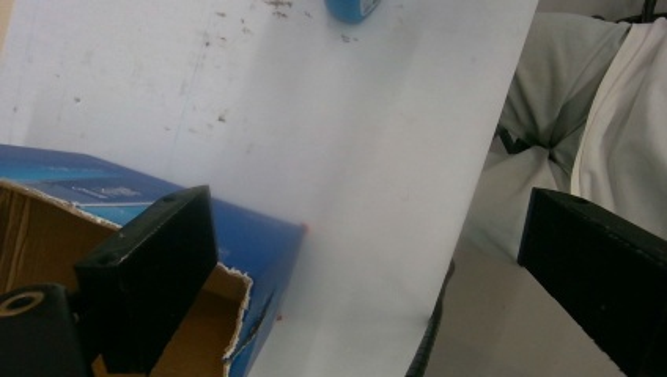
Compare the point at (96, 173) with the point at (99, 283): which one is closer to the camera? the point at (99, 283)
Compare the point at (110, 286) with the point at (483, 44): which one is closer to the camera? the point at (110, 286)
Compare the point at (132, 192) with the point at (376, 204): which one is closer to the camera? the point at (132, 192)
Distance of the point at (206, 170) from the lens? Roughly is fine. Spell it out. thirty-four centimetres
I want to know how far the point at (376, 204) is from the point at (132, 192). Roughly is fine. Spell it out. twenty-one centimetres
